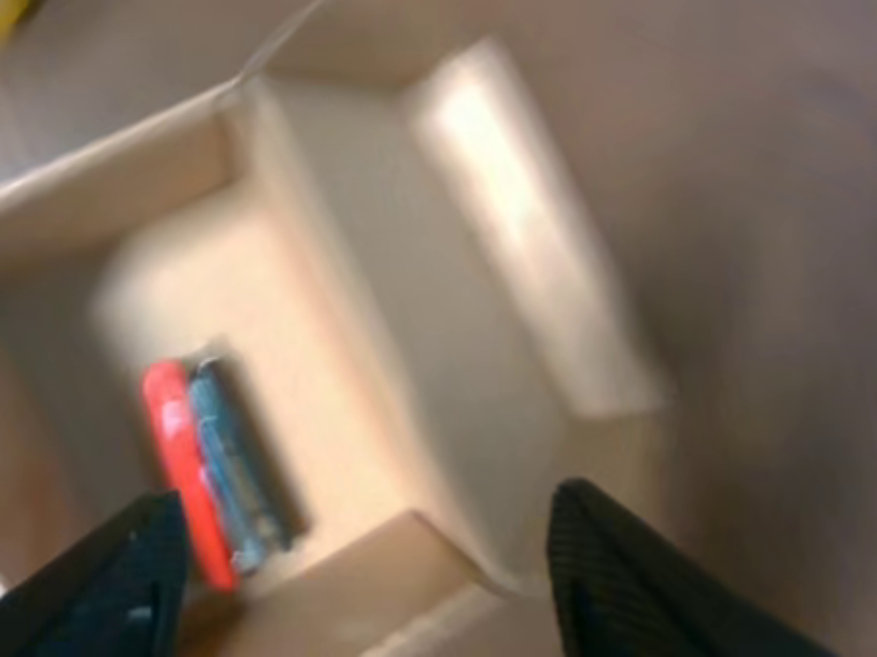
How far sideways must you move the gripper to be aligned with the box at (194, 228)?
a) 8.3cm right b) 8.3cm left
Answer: b
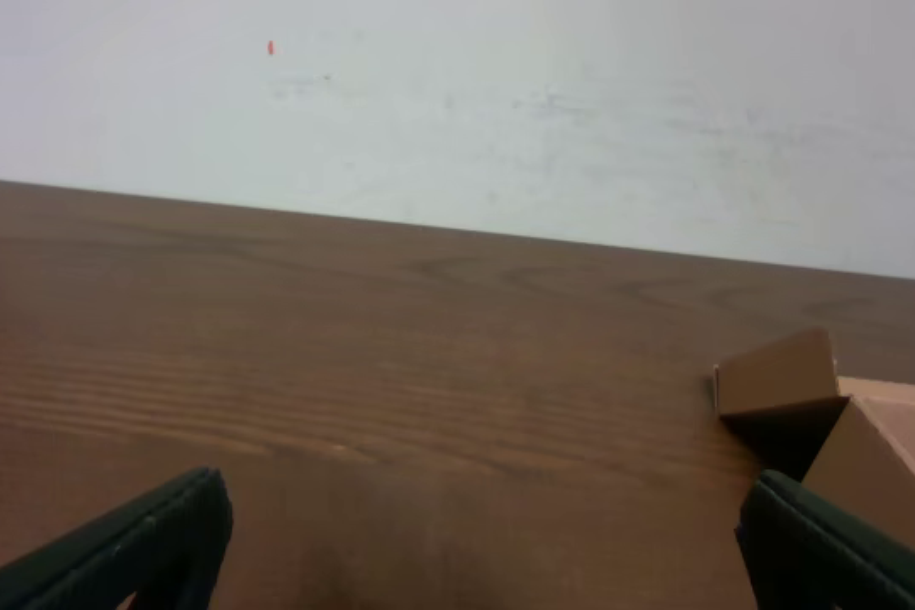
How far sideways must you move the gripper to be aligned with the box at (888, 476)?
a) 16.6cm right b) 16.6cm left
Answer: a
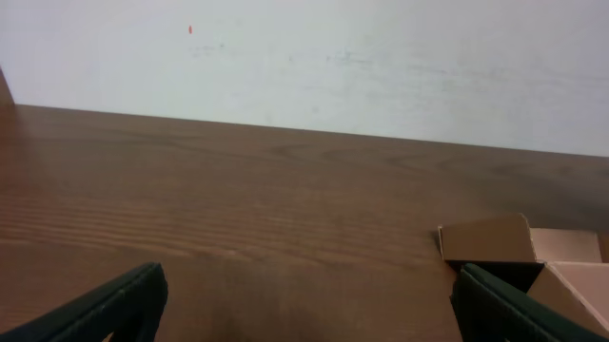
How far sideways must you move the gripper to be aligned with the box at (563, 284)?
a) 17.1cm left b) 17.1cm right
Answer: b
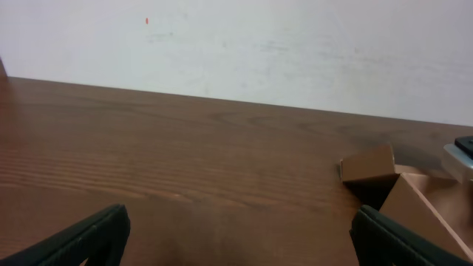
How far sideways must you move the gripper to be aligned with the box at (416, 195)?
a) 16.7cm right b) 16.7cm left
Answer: a
